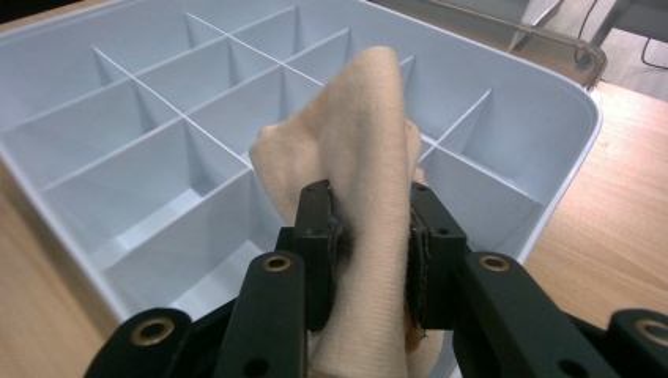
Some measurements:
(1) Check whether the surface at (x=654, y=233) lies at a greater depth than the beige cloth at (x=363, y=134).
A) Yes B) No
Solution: A)
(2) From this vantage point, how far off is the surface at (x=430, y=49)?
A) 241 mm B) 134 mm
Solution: A)
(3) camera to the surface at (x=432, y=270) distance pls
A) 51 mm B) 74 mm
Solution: B)
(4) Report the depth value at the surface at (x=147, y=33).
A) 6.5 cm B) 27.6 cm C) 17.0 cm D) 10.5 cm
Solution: B)
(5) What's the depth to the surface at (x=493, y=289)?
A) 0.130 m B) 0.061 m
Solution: B)
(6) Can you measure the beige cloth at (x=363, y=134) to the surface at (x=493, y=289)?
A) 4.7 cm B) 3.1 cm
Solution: A)
